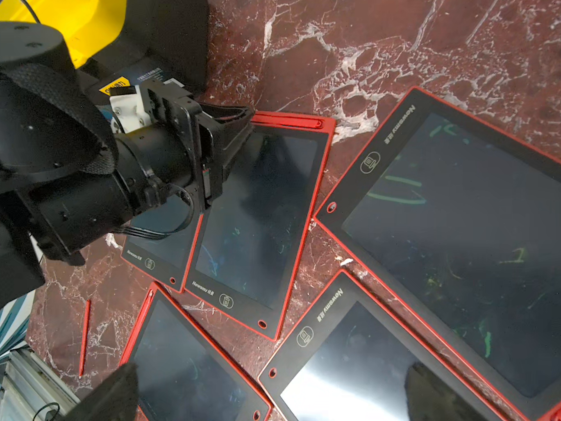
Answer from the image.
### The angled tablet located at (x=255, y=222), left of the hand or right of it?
I'd say left.

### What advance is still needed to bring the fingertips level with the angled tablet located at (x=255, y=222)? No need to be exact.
22 centimetres from the fingertips.

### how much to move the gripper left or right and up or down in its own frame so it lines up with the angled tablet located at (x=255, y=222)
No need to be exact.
Shift 2 centimetres left and 6 centimetres down.

